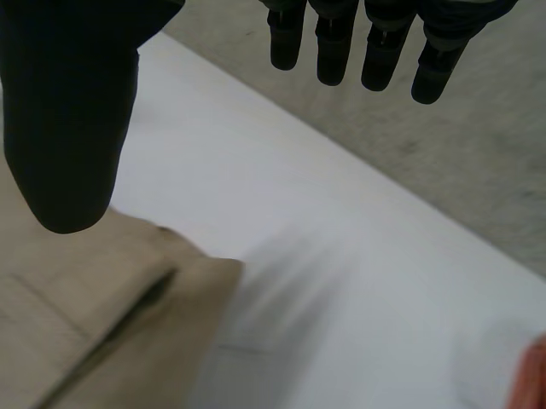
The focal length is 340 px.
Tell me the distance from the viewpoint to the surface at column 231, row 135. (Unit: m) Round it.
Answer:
0.53 meters
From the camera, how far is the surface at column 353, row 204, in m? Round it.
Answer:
0.51 meters
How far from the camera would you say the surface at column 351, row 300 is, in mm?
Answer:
362 millimeters
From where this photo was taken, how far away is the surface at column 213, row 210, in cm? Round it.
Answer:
39 centimeters
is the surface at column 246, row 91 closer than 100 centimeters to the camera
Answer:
yep
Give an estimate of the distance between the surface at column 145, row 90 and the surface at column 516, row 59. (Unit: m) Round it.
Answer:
0.58 meters
